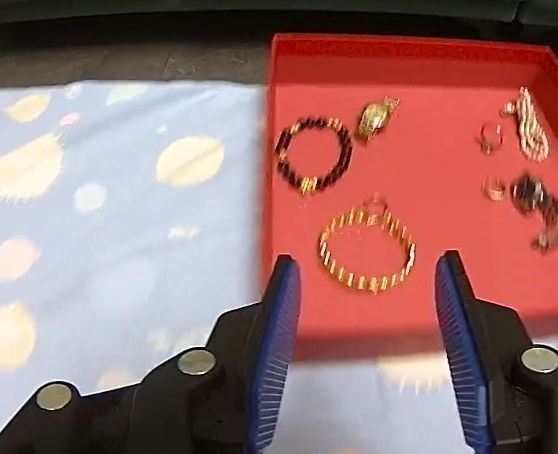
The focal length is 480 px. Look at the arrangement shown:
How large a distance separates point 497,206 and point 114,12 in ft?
2.835

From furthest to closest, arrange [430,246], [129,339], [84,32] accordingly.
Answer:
[84,32] > [430,246] > [129,339]

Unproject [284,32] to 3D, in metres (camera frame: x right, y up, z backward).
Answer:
(0.004, 0.463, -1.107)

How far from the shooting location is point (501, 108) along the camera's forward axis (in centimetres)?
37.5

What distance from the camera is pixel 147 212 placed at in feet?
1.066

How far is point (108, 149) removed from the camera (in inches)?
14.04

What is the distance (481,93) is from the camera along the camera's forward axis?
0.385 m

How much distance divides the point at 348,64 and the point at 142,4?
2.197 ft

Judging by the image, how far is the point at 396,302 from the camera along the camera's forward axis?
0.919 feet

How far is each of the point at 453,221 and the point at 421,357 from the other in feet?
0.334

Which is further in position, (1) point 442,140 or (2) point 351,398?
(1) point 442,140

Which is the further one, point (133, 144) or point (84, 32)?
point (84, 32)

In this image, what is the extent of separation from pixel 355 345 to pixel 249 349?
156 millimetres

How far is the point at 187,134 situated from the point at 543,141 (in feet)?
0.924

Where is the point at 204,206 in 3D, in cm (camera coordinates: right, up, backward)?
(-5.0, 1.3, -32.7)

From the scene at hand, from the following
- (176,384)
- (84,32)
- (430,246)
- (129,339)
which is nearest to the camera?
(176,384)

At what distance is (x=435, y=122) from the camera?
1.202 feet

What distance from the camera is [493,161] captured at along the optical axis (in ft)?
1.125

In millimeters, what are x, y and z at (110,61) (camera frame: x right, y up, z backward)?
(-413, 370, -1060)

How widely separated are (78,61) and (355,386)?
1.082 metres

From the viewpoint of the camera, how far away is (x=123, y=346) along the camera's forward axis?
27.1 cm

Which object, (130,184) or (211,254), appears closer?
(211,254)

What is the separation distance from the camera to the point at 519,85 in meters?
0.380
